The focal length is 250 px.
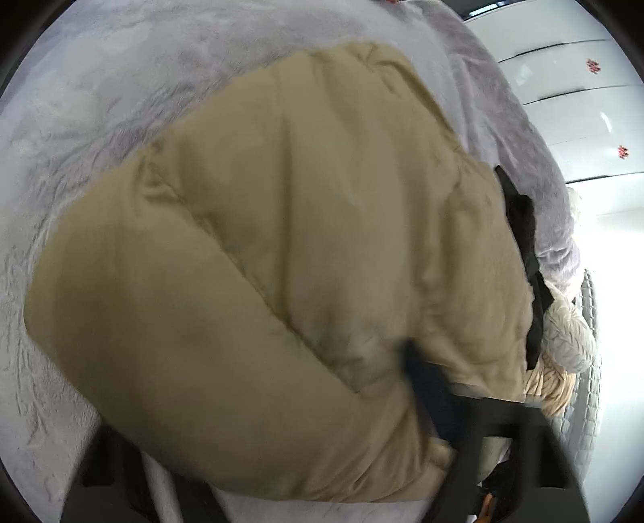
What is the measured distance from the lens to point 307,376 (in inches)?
3.17

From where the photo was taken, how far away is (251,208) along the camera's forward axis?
7.3 centimetres

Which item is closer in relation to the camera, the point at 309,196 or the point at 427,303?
the point at 309,196

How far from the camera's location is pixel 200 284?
0.211 feet

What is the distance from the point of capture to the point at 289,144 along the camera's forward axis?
0.077 meters

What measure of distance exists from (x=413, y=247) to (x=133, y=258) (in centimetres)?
11.4

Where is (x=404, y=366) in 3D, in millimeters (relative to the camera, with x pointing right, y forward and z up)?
(38, 108, -44)

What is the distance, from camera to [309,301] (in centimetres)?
8.2

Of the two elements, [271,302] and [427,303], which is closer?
[271,302]

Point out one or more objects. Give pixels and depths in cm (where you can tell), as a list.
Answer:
- big khaki padded jacket (282, 282): 8.0 cm
- pale grey plush bed cover (101, 121)

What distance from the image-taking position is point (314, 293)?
0.272 ft

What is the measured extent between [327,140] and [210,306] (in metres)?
0.072

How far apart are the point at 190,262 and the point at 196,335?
0.021 meters

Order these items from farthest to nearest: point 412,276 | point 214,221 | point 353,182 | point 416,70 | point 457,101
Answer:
1. point 457,101
2. point 416,70
3. point 412,276
4. point 353,182
5. point 214,221

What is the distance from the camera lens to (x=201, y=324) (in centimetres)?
6.4

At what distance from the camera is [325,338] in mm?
86

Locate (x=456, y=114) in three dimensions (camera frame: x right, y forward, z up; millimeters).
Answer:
(228, 317, 275)
